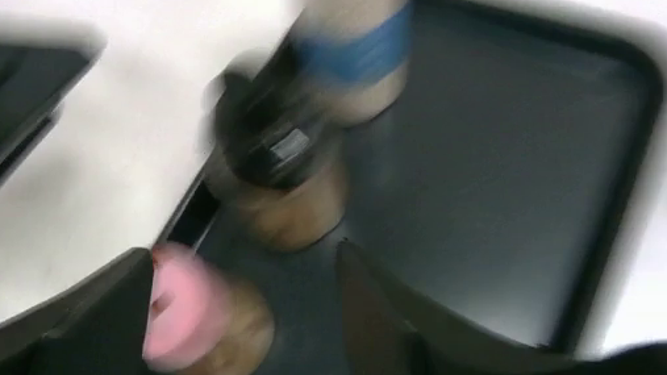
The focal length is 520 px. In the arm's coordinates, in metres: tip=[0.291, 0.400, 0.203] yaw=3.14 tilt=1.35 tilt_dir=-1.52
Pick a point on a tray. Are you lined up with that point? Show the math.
Tray: pixel (492, 179)
Spot straight below the gripper: (319, 356)
Error right in the picture ≈ 0.114 m
Error up in the picture ≈ 0.099 m
Picture right, in the arm's axes = (cos(yaw), sin(yaw)) = (cos(3.14), sin(3.14)) = (-1.000, 0.002)
Picture up, in the arm's axes = (-sin(yaw), cos(yaw)) = (-0.002, -1.000)
Move = error right × picture right + error up × picture up = 0.114 × (-1.000, 0.002) + 0.099 × (-0.002, -1.000) = (-0.114, -0.099) m
New position = tip + move = (0.291, 0.400) + (-0.114, -0.099) = (0.177, 0.301) m
Length of the move = √((-0.114)² + (-0.099)²) = 0.151 m
Lined up (within 0.02 m)? 0.151 ≥ 0.02, so no
